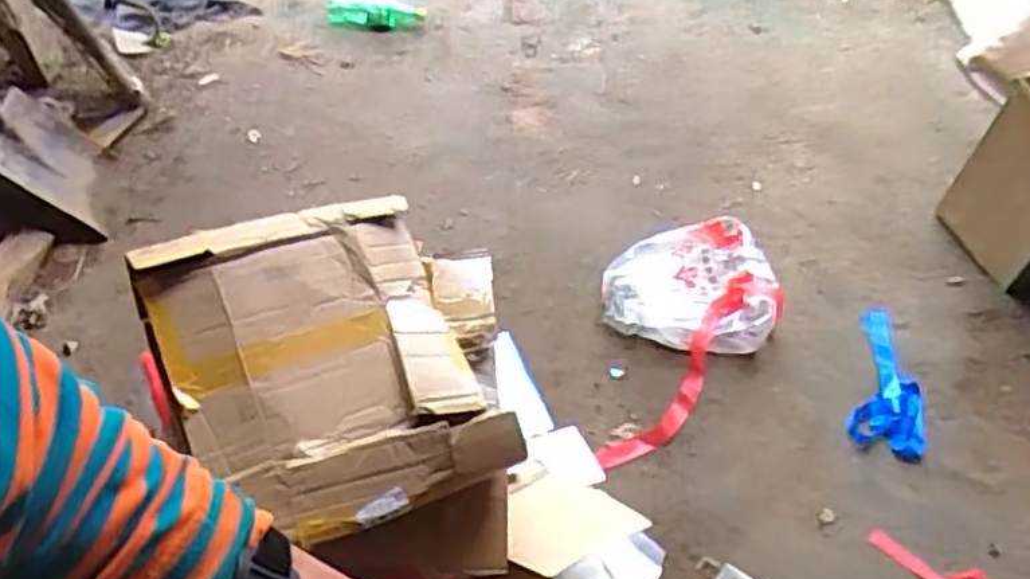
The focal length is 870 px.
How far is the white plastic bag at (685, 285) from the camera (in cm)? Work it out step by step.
Edge pixels: (600, 286), (779, 286)
Actual size ≈ 31.5 cm
Size in pixels = 779 - 600 = 179 px
Distance = focal length * actual size / size in pixels = 870 * 31.5 / 179 = 153.1 cm
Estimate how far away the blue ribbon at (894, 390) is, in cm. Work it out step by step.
Edge pixels: (888, 311), (888, 448)
Actual size ≈ 23.0 cm
Size in pixels = 448 - 311 = 137 px
Distance = focal length * actual size / size in pixels = 870 * 23.0 / 137 = 146.1 cm
